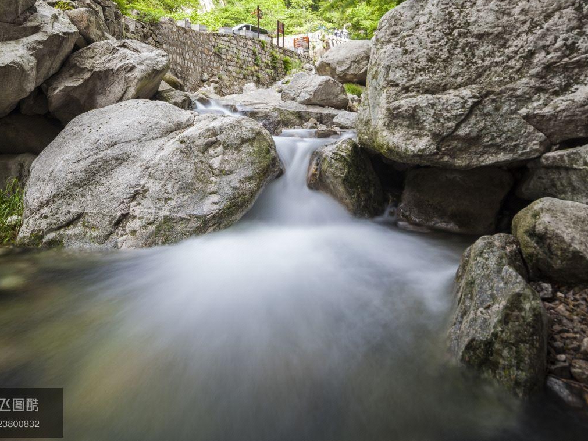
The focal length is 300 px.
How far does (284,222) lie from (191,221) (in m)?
1.47

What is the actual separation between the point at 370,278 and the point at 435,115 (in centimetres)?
194

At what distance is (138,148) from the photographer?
421 centimetres

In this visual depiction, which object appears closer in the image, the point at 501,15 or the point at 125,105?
the point at 501,15

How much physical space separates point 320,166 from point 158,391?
3.99m

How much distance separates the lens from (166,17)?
11328mm

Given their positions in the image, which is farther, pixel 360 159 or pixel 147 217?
pixel 360 159

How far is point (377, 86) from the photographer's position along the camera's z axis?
379 cm

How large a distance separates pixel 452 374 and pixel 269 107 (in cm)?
882

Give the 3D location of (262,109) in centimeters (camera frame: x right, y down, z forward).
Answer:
(-96, -338, 896)

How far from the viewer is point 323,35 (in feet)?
80.2

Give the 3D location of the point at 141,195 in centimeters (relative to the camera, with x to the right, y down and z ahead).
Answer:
(-199, -33, 384)

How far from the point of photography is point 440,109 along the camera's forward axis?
11.0 feet

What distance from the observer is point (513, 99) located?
314cm

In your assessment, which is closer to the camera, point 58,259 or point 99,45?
point 58,259

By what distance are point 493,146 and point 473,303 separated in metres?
2.02

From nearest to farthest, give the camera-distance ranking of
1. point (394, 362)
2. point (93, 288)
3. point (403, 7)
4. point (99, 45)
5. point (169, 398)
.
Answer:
point (169, 398) < point (394, 362) < point (93, 288) < point (403, 7) < point (99, 45)

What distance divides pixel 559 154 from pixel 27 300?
527 cm

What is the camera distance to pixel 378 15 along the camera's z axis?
9.54m

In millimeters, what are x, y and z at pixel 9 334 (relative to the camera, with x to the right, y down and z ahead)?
(-2159, 855, 2231)

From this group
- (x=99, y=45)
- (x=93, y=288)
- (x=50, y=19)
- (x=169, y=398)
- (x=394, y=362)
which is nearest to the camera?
(x=169, y=398)

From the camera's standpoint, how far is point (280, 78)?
17.5m

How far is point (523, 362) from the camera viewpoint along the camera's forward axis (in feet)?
5.87
